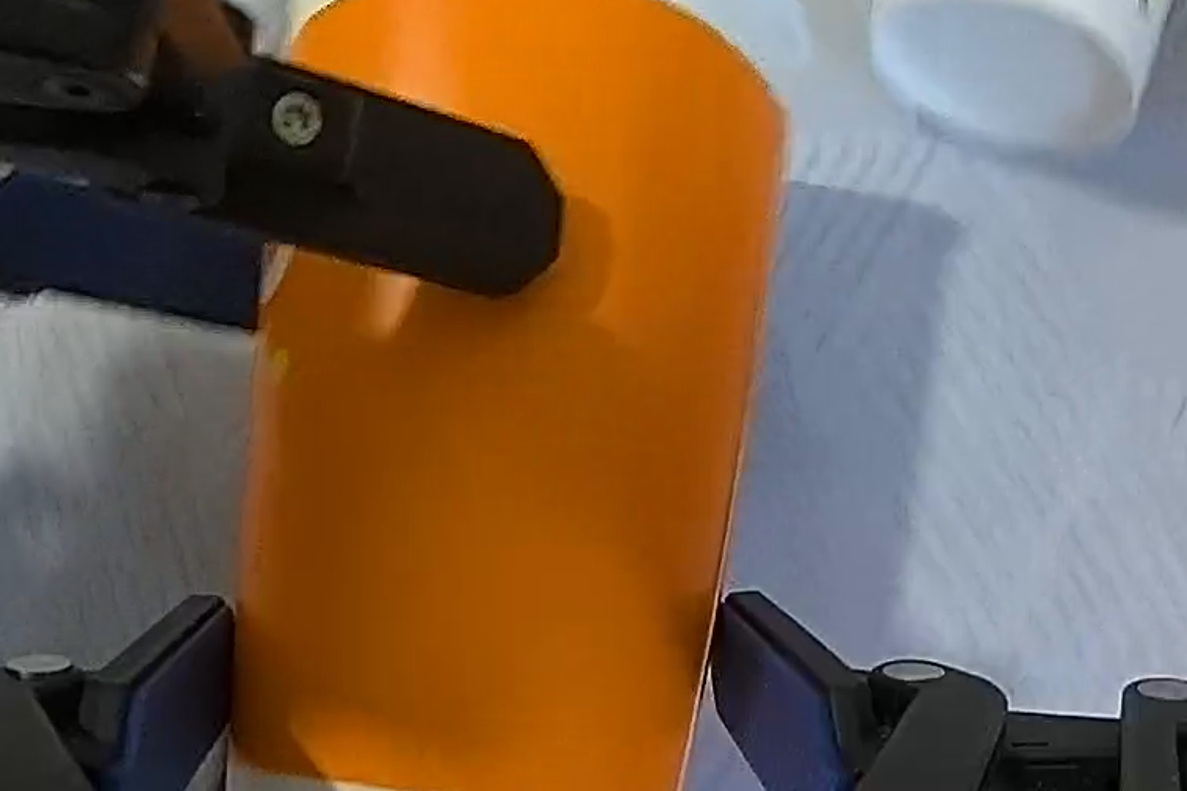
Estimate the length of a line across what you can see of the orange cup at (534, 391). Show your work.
Actual size ≈ 5.7 cm
Opposite edges: (259, 348), (746, 425)
Size in pixels = sqrt((746 - 259)^2 + (425 - 348)^2) = 493 px
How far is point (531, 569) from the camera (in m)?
0.119
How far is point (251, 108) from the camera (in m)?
0.099
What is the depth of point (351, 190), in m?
0.110
